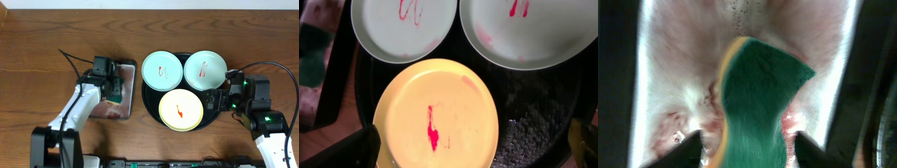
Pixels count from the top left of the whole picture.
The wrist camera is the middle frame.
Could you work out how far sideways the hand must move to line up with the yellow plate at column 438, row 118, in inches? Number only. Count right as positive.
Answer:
-1.7
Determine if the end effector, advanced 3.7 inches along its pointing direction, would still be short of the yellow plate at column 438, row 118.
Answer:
yes
